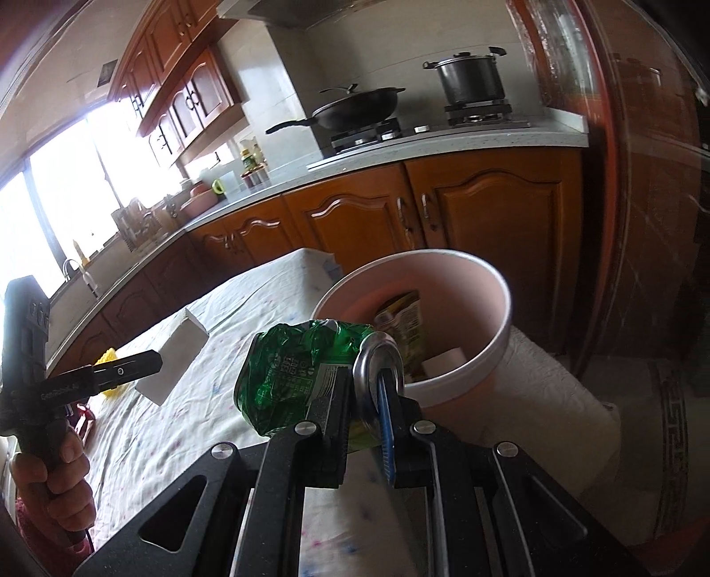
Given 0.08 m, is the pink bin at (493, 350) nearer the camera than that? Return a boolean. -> false
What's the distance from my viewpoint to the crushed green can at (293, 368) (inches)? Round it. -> about 5 in
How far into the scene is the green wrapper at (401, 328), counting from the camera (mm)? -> about 346 mm
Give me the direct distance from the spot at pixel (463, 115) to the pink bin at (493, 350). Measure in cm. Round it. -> about 77 cm
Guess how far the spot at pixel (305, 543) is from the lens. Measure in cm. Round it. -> about 13 cm
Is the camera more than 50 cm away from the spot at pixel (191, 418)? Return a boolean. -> false
